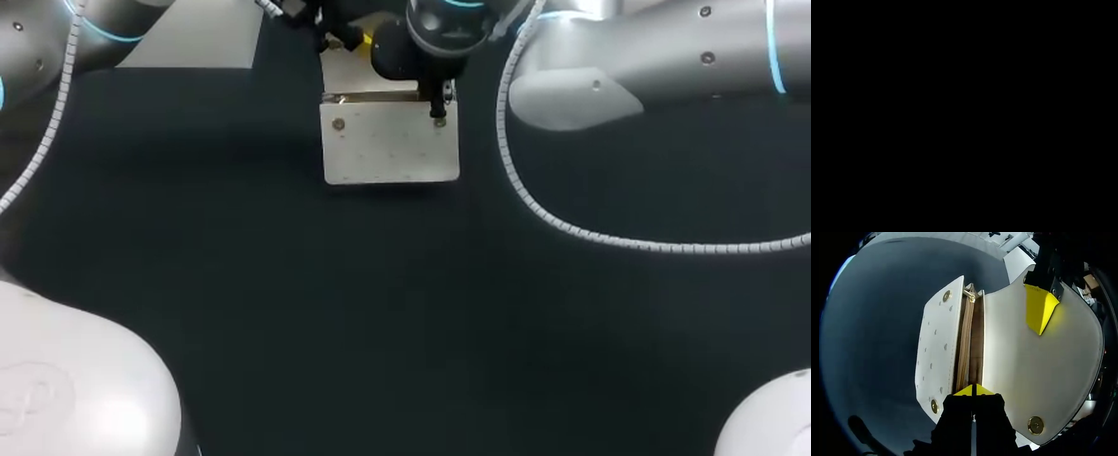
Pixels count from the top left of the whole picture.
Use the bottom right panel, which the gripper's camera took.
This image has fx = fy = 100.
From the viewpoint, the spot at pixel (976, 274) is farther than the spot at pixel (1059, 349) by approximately 23.4 cm.
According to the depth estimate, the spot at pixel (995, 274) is 34.3 cm from the camera.
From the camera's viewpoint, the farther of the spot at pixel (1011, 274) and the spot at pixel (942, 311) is the spot at pixel (1011, 274).
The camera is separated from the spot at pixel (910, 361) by 18.7 cm.
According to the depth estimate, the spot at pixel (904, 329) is 18.3 cm from the camera.
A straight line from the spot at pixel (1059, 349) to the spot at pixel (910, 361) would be 24.7 cm long.
